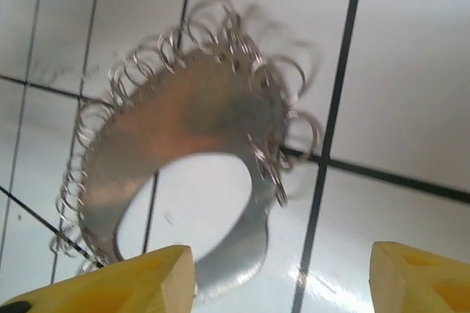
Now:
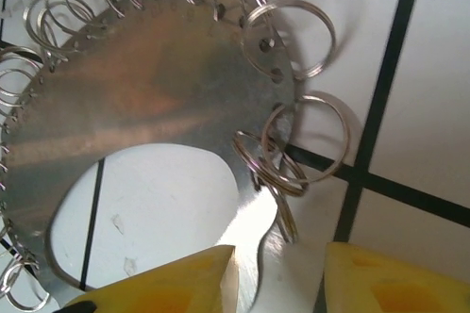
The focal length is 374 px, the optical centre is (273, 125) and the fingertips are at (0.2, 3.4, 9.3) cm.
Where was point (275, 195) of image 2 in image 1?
[275, 179]
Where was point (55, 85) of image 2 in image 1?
[123, 123]
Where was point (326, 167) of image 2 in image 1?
[304, 157]
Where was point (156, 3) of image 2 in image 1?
[195, 63]
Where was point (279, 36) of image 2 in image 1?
[272, 77]
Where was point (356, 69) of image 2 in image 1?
[318, 95]
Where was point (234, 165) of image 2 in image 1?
[248, 162]
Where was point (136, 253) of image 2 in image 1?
[182, 238]
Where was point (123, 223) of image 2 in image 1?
[172, 217]
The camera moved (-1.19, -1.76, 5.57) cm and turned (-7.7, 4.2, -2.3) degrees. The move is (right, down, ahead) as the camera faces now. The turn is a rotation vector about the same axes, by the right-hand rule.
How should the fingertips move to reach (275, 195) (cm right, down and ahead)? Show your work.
In image 1: (275, 179)
Lens distortion: small
Corrected for the turn = (275, 179) rotated by (7.7, -4.2, 2.3) degrees = (246, 128)
Shift in y = 128 - 195 = -67 px
Pixels from centre = 128 - 125 = 3 px
Depth = (focal length * move down - pixels from centre * move ahead) / shift = (374 * (-1.76) - 3 * 5.57) / (-67) = (-658.24 - 16.71) / (-67) = -674.95 / (-67) = 10.1 cm
Right of the camera = (x - centre x) * depth / focal length = (275 - 273) * 10.1 / 374 = 0.1 cm
Down from the camera = (y - centre y) * depth / focal length = (195 - 125) * 10.1 / 374 = 1.9 cm
From the fingertips = (right, down, depth) - fingertips = (0.1, 1.9, 10.1) - (0.2, 3.4, 9.3) = (-0.1, -1.5, 0.8) cm
Is that point where the fingertips would close? maybe
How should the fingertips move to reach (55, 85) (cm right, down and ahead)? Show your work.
In image 1: (123, 123)
Lens distortion: small
Corrected for the turn = (123, 123) rotated by (7.7, -4.2, 2.3) degrees = (89, 65)
Shift in x = 89 - 55 = 34 px
Pixels from centre = 89 - 273 = -184 px
Depth = (focal length * move right - pixels from centre * move ahead) / shift = (374 * (-1.19) - (-184) * 5.57) / 34 = (-445.06 - (-1024.88)) / 34 = 579.82 / 34 = 17.1 cm
Right of the camera ~ -10.1 cm
Down from the camera ~ -1.8 cm
From the fingertips = (right, down, depth) - fingertips = (-10.1, -1.8, 17.1) - (0.2, 3.4, 9.3) = (-10.3, -5.2, 7.8) cm
Is that point where the fingertips would close? no
